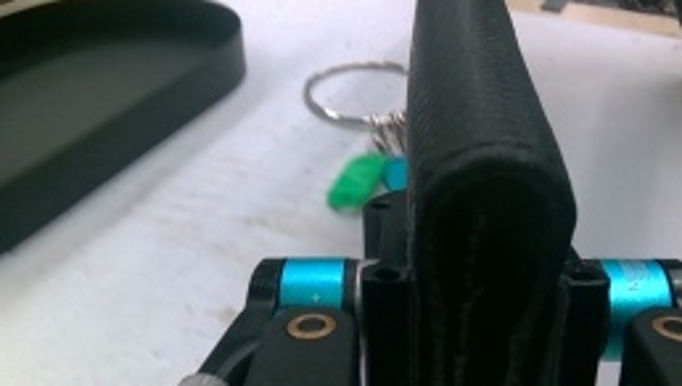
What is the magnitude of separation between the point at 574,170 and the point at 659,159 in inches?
2.12

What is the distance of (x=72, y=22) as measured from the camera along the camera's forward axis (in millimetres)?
434

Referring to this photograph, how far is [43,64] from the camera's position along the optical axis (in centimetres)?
40.9

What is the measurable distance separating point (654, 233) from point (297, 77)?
24.2cm

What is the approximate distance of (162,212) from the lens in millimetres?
275

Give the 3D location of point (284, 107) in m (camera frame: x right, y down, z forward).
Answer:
(-0.033, -0.051, 0.358)

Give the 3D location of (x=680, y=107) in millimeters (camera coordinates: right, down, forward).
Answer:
(223, -57, 357)

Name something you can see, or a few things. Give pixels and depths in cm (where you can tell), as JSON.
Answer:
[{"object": "key ring", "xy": [352, 96]}, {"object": "green tag", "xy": [360, 181], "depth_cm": 28.2}, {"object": "case", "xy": [490, 181], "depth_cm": 6.8}]

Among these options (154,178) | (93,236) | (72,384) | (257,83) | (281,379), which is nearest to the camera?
(281,379)

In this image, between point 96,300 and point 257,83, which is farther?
point 257,83

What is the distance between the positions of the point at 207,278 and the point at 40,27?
27.6cm

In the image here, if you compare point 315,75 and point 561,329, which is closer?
point 561,329

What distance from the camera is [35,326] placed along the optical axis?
220 millimetres

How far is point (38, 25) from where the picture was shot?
0.419 meters

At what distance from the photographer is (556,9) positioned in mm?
566

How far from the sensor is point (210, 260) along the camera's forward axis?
0.808 feet

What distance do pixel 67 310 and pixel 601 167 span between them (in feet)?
0.859

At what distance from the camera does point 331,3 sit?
51.8 cm
